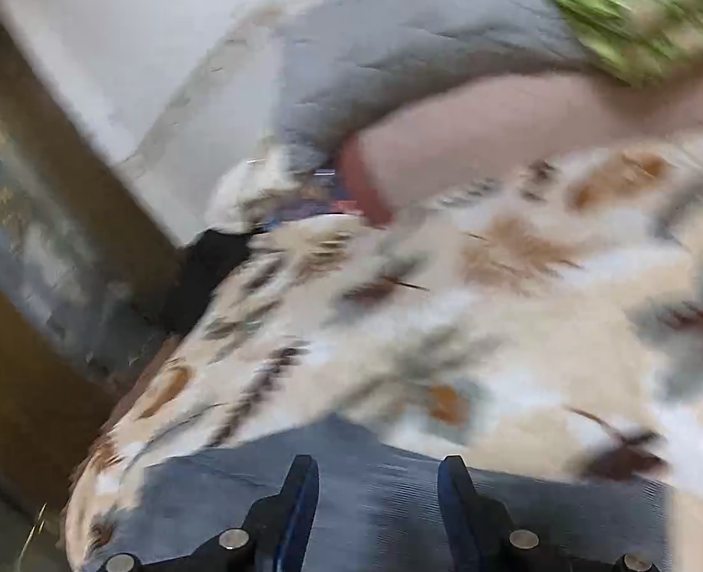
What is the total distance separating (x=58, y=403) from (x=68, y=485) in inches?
10.11

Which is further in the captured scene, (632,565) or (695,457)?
(695,457)

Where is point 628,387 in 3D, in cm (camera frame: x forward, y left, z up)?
(19.4, -17.4, -5.6)

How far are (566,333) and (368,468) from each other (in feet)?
0.581

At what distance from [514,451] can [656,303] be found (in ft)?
0.520

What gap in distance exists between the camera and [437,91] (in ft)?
1.894

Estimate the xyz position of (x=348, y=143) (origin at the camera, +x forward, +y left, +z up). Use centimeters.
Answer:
(70.7, 0.8, 27.1)

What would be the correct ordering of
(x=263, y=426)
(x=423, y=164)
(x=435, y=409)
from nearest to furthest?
(x=435, y=409) → (x=263, y=426) → (x=423, y=164)

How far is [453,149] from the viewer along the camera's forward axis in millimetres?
598

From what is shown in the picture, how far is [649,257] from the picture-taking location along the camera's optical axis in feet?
0.858

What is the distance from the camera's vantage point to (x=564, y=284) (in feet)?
0.992

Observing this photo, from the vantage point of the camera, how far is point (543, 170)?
512mm

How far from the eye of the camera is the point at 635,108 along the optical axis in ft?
1.331

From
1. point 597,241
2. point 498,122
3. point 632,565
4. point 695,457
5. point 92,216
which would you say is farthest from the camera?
point 92,216

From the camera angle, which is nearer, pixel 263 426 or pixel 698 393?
pixel 698 393

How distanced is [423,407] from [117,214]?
54.39 inches

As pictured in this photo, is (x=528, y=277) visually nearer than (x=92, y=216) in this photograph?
Yes

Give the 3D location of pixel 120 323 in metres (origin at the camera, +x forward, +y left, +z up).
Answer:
(1.174, 0.798, -0.094)

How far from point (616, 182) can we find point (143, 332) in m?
1.378

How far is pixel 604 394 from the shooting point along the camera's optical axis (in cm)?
20.2

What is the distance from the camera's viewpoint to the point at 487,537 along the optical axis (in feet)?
0.219

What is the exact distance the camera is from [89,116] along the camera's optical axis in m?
1.174

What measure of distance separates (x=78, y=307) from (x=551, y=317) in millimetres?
1327
